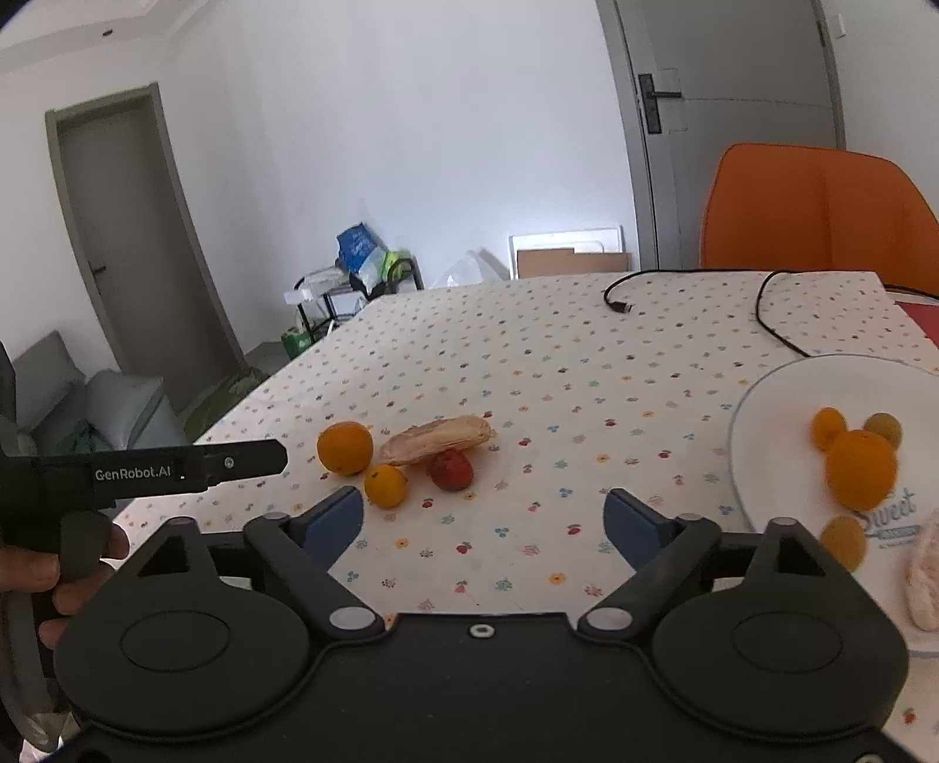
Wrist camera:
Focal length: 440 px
If this photo were mirrored left to right, would the part of the white plate seen at (777, 470) end up on the left half? Answer: yes
To blur out the part of the white plate seen at (777, 470) for privacy, which half of the image should I blur, right or left? Answer: right
